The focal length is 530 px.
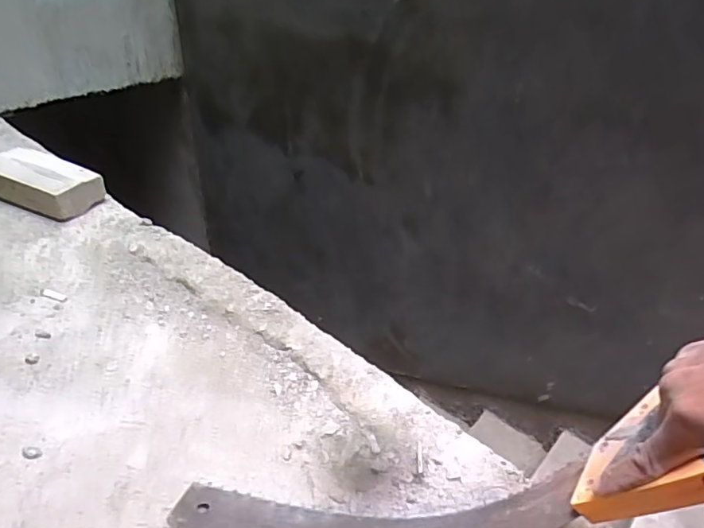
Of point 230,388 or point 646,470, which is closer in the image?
point 646,470

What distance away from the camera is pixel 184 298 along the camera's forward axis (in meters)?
0.734

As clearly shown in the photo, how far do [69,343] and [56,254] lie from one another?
0.217 metres

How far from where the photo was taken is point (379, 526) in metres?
0.465

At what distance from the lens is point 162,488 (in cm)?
51.1

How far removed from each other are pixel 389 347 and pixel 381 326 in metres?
0.099

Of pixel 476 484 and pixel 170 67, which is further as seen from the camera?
pixel 170 67

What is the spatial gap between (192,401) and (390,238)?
54.80 inches

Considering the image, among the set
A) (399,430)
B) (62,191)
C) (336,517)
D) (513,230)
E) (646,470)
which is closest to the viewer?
(646,470)

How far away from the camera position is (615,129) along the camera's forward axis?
4.518 feet

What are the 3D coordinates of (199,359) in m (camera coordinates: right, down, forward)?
(-0.190, 0.118, 0.654)

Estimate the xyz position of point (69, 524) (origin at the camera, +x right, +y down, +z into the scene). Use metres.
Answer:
(-0.258, 0.238, 0.478)

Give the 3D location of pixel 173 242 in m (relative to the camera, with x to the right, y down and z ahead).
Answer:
(-0.270, -0.031, 0.806)

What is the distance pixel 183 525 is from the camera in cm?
46.4

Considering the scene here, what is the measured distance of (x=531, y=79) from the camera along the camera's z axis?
4.668ft

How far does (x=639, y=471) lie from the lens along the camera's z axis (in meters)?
0.326

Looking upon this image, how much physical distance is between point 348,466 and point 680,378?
327 millimetres

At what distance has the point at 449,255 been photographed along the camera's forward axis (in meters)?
1.773

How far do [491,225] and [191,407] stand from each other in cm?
126.3

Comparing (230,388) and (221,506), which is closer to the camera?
(221,506)

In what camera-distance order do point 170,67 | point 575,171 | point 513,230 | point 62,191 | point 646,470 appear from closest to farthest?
point 646,470 → point 62,191 → point 575,171 → point 513,230 → point 170,67

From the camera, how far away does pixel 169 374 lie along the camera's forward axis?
63.1 centimetres

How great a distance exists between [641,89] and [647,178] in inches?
15.45
